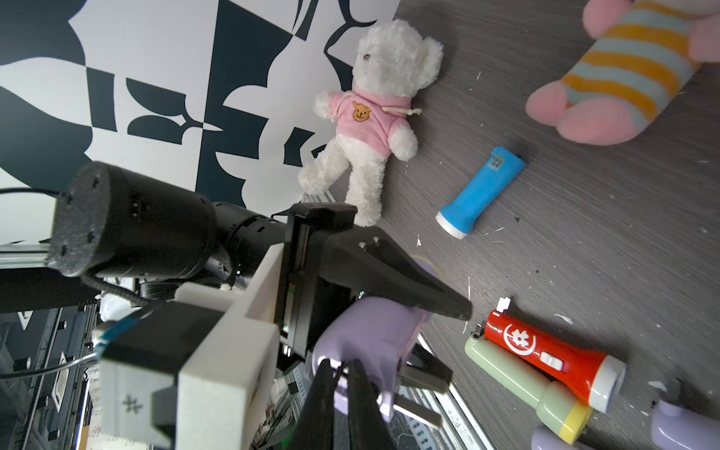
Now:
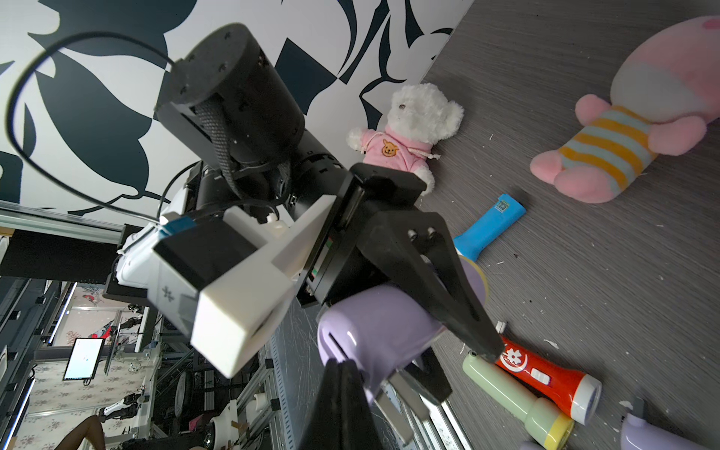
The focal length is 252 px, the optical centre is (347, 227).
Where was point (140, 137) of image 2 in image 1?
[85, 149]
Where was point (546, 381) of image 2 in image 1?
[558, 367]
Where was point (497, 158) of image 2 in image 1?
[488, 101]
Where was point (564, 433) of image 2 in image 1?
[582, 423]
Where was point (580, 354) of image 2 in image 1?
[599, 329]
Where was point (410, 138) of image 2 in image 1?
[383, 95]
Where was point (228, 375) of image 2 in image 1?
moved
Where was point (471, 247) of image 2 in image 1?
[464, 217]
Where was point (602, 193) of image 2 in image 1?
[622, 130]
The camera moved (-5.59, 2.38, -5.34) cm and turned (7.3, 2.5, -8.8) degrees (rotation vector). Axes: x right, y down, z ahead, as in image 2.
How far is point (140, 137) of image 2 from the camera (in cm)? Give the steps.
Match in image 1: (85, 149)
Lens distortion: small
Corrected for the turn = (85, 149) rotated by (-7.3, -2.5, 8.8) degrees = (86, 141)
Shift in x = 86 − 140 = -54 px
Pixels from centre = 86 − 347 = -261 px
Depth = (focal length × move right − pixels from centre × move ahead) / shift = (252 × (-5.59) − (-261) × (-5.34)) / (-54) = (-1408.68 − 1393.74) / (-54) = -2802.42 / (-54) = 51.9 cm
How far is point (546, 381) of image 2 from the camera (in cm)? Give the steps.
Match in image 1: (558, 367)
Lens distortion: small, but non-square pixels can throw off triangulation
Estimated depth ≈ 29.2 cm
